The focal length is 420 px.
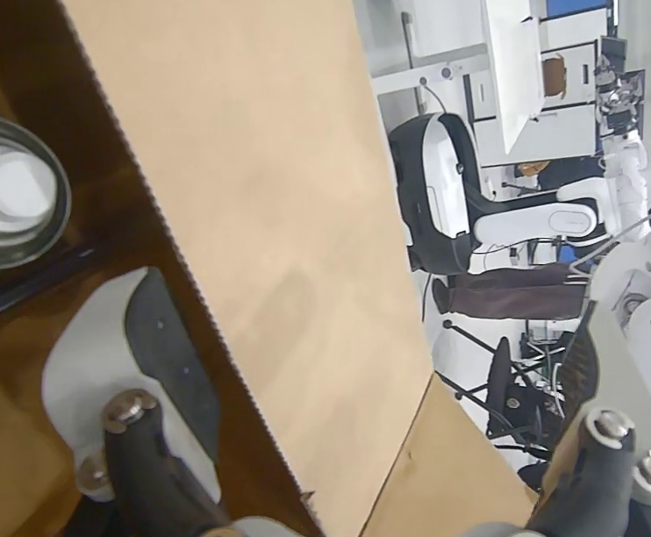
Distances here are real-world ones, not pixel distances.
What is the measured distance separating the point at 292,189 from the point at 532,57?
1722 millimetres

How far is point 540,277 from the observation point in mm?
2366

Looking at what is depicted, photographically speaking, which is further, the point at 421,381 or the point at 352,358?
the point at 421,381

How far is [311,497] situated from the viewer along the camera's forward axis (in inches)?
6.01

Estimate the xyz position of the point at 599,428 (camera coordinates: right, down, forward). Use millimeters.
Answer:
(54, 32, 76)

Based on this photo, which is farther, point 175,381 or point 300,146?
point 300,146

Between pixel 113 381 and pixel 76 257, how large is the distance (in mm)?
160

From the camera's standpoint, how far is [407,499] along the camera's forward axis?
0.652ft

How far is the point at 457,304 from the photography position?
2458 mm

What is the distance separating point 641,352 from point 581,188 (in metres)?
1.611

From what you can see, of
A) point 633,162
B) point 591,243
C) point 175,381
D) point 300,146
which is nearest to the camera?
point 175,381

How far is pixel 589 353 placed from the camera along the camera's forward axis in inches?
3.87

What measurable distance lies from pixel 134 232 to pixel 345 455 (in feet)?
0.559

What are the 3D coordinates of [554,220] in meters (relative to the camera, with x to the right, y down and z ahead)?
(0.961, -0.203, 1.673)

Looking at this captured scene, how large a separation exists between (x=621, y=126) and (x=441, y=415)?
51.71 inches

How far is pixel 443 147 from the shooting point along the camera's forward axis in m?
1.660

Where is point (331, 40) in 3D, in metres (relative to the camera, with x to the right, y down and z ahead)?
(0.002, -0.087, 0.161)

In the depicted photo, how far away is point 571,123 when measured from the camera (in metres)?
2.651

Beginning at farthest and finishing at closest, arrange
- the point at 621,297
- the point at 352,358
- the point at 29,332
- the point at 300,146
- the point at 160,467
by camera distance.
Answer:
1. the point at 621,297
2. the point at 29,332
3. the point at 352,358
4. the point at 300,146
5. the point at 160,467

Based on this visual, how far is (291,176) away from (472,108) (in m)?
3.223

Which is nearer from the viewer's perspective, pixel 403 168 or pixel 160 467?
pixel 160 467

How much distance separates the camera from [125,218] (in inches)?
9.67

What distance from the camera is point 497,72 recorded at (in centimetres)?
122.9
